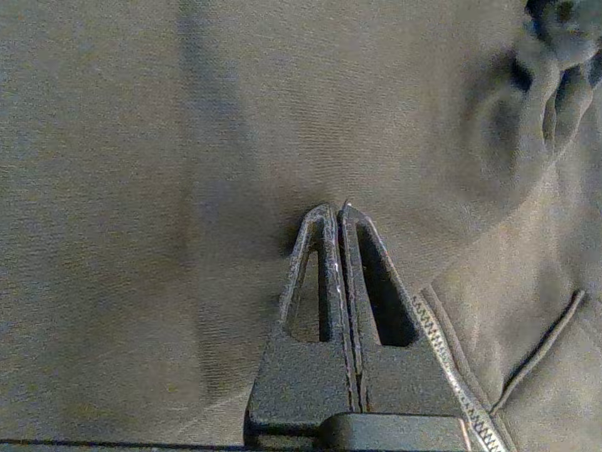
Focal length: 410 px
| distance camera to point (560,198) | 22 centimetres |
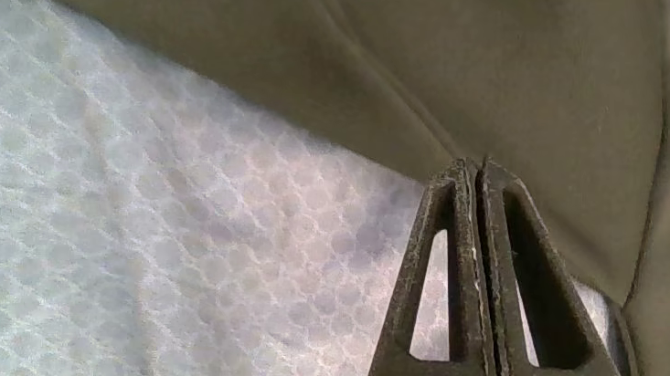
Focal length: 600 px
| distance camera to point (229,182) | 16 centimetres |
